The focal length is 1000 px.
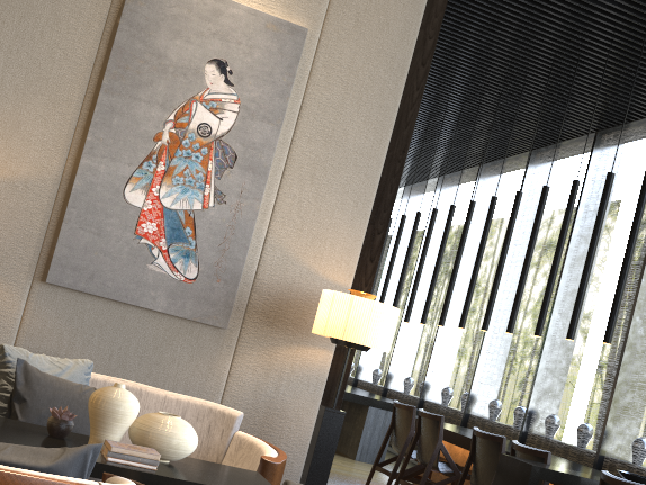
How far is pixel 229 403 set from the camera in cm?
478

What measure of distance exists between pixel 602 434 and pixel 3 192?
5.70m

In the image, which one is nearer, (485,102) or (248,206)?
(248,206)

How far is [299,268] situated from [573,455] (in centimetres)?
497

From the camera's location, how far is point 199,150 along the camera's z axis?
476 cm

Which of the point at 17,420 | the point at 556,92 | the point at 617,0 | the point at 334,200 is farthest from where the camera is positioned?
the point at 556,92

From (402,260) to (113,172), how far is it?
10.8 m

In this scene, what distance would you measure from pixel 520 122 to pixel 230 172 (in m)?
6.34

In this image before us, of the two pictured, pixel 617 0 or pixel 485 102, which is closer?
pixel 617 0

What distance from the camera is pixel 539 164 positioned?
37.4 feet

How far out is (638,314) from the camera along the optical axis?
8473mm

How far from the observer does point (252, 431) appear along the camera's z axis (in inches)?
189

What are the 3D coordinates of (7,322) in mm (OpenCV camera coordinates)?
(-1396, 360, 4554)

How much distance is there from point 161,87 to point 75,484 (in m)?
2.74

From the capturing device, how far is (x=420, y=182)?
15.2 m

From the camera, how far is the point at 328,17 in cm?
499

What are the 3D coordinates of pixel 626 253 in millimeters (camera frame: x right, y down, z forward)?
(2052, 72, 6615)

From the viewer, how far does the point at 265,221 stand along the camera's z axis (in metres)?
4.87

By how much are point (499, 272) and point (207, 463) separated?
5.22 metres

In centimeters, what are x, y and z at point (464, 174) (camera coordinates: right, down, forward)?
(194, -93, 1368)

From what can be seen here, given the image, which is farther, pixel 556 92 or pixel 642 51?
pixel 556 92

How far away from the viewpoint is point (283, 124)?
4.91 m

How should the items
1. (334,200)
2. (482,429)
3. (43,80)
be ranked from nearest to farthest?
(43,80) < (334,200) < (482,429)
